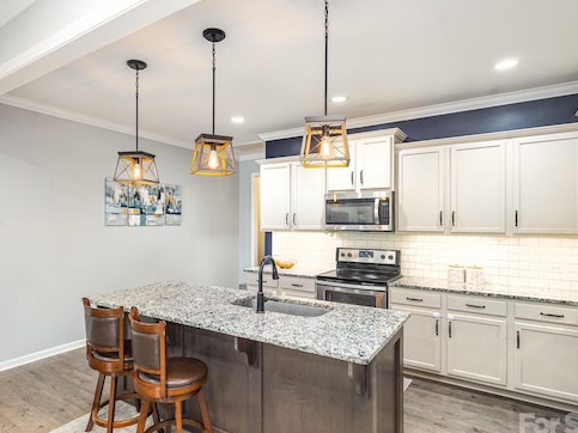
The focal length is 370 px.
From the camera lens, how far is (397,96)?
374cm

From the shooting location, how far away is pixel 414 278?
4106 mm

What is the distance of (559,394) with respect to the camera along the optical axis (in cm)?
308

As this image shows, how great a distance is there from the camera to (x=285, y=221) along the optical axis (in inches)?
185

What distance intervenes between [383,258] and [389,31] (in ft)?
8.07

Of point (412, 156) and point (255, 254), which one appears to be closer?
point (412, 156)

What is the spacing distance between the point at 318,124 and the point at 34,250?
345cm

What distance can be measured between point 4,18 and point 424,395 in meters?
4.23

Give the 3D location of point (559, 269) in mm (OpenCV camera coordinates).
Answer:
(2449, 493, 3549)

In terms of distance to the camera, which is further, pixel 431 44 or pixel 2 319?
pixel 2 319

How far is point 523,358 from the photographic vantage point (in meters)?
3.18

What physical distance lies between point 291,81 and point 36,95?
8.33ft

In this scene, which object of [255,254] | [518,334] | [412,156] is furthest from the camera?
[255,254]

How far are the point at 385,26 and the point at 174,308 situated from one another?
229cm

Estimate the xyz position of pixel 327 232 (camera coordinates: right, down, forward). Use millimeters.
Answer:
(472, 211, 4715)

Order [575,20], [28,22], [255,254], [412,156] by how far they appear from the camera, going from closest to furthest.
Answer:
[28,22] → [575,20] → [412,156] → [255,254]

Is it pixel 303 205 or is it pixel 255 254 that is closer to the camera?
pixel 303 205

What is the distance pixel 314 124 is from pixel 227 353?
1531 mm

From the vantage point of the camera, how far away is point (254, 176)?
6593 millimetres

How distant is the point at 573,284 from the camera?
137 inches

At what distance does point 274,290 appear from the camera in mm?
4442

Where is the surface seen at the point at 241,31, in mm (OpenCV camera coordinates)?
(-323, -1217, 2446)

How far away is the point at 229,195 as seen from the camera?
6534 mm
